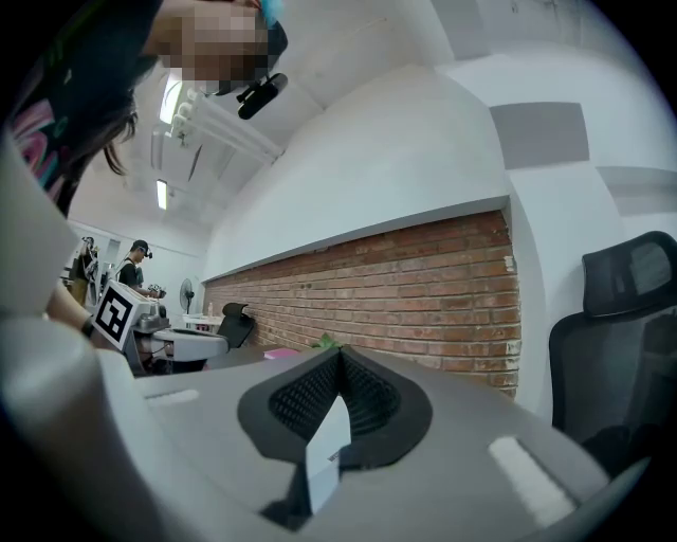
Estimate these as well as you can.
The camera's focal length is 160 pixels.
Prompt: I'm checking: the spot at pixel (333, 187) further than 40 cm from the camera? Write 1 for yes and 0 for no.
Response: 1

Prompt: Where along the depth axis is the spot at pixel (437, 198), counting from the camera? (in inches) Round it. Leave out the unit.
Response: 20

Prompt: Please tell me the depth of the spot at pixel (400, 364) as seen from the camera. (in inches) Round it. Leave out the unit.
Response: 3

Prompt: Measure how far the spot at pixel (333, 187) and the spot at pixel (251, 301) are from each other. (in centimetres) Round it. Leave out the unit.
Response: 139

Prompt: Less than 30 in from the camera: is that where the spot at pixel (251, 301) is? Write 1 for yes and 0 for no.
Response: 0

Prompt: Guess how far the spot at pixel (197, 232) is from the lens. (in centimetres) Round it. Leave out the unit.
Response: 339

